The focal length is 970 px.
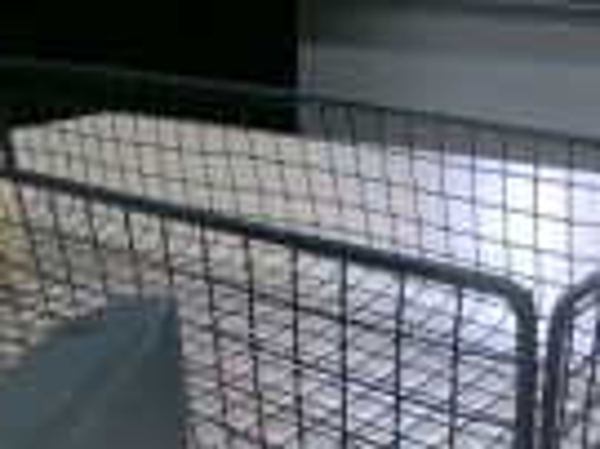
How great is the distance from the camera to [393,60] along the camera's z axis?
4.263 ft

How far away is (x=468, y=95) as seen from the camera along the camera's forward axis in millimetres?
1238

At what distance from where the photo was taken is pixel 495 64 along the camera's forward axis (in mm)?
1204

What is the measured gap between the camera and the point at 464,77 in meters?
1.239

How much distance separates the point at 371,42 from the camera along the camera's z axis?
131.9 centimetres

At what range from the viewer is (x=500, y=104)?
1.215 metres

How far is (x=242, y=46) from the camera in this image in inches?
54.20

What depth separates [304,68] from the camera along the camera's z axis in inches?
55.52

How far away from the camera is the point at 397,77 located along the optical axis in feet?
4.266
